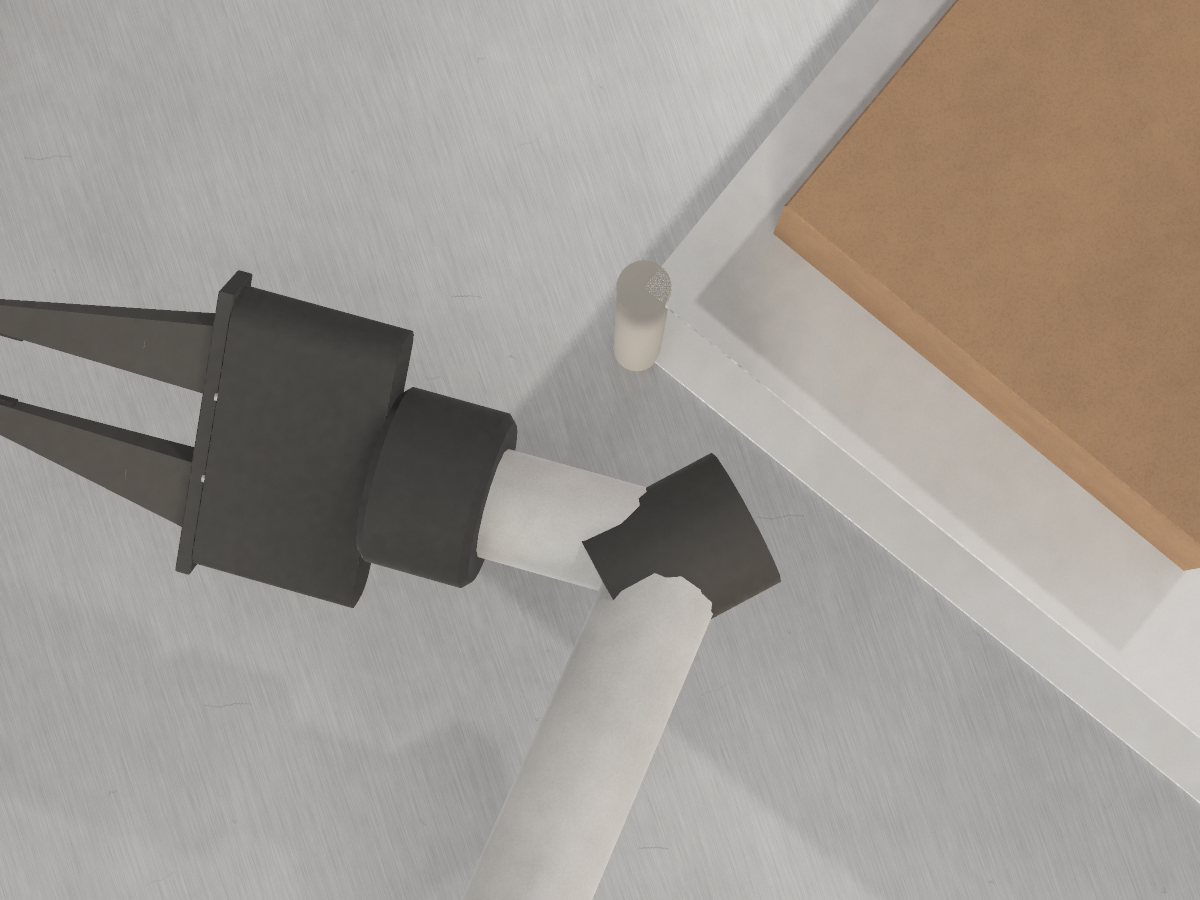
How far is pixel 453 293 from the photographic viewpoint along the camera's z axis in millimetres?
1290

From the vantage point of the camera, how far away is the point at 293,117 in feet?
4.253

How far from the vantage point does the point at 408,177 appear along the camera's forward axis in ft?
4.246

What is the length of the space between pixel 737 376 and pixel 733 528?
26.7 centimetres

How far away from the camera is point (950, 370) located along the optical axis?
1.070m

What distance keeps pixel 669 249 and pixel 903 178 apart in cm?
27.6

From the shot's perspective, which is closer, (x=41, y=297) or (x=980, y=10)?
(x=980, y=10)

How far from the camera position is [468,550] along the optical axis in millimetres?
1029

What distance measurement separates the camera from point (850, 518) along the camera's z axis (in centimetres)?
127.6

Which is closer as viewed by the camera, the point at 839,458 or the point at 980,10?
the point at 980,10

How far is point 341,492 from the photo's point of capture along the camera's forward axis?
105.1cm

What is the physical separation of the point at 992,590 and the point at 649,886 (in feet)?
0.658

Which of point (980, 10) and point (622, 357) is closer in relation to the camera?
point (980, 10)

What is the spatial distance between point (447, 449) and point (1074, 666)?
0.373 meters

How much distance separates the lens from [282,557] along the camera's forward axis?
106.7 centimetres

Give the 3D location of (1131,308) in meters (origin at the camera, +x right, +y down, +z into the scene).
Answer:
(0.189, -0.050, 1.023)

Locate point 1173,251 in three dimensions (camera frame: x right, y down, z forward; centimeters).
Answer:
(20.5, -7.1, 102.5)

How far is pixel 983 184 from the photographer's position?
1.027 m

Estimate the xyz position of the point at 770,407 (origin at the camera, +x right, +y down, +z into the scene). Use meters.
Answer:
(0.076, -0.019, 1.280)

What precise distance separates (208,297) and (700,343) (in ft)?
0.727

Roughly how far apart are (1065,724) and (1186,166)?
0.333 meters
